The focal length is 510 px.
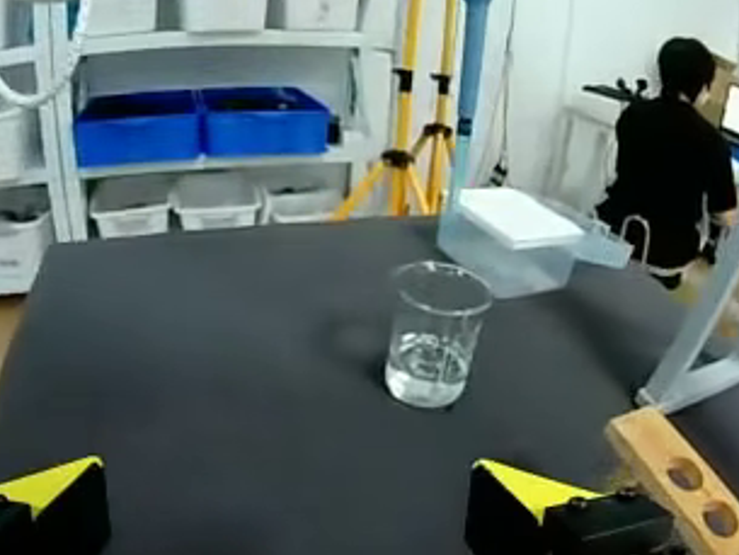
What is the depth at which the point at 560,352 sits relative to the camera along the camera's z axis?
1.372ft

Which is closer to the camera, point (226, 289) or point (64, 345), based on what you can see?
point (64, 345)

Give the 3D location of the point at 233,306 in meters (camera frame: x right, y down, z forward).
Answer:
(-0.116, 0.025, 0.430)

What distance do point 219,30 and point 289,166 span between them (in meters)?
0.788

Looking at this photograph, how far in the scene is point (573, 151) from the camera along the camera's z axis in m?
2.732

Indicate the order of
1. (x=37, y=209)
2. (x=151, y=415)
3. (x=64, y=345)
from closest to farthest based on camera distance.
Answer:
1. (x=151, y=415)
2. (x=64, y=345)
3. (x=37, y=209)

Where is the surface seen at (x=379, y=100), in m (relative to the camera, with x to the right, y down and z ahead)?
(0.058, -0.776, 2.165)

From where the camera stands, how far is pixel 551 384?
0.380 m

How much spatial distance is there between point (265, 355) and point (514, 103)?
2518 millimetres

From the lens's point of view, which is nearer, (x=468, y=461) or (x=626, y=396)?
(x=468, y=461)

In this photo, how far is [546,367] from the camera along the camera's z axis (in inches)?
15.69

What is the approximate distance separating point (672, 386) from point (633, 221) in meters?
1.330

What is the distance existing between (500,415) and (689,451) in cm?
15.7

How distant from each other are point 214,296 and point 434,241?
26.8 cm

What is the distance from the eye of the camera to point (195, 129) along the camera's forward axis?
1.509 meters

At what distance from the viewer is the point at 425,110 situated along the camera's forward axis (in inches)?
91.58

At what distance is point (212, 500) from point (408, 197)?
1711 millimetres

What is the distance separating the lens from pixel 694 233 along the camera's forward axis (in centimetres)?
144.9

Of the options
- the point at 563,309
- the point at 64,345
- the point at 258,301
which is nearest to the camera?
the point at 64,345

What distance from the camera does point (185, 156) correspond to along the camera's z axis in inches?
61.06

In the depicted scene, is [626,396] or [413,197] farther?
[413,197]

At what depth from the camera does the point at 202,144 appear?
1.594 metres

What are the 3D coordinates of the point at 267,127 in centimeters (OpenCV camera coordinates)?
(-32.0, -49.0, 158.7)
